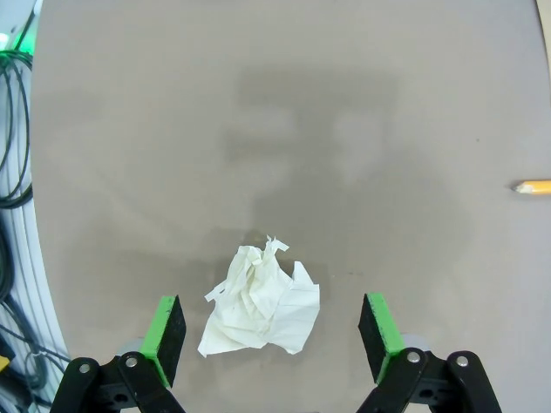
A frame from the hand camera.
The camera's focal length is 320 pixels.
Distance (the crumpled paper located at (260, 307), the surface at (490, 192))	0.137m
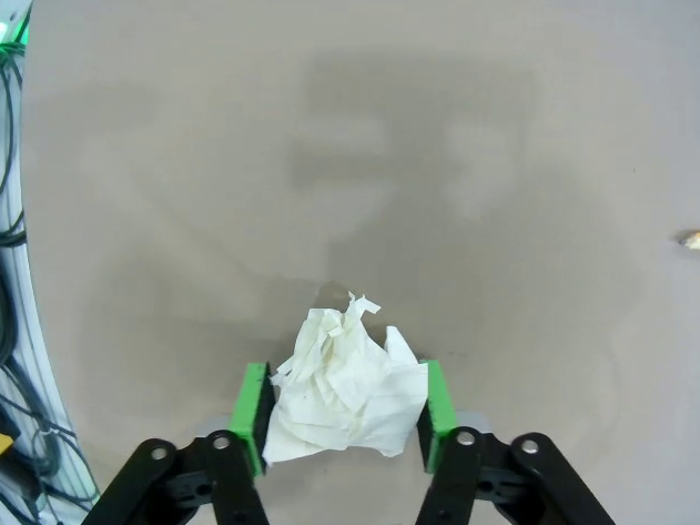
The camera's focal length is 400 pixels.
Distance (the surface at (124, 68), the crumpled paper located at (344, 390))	0.151m
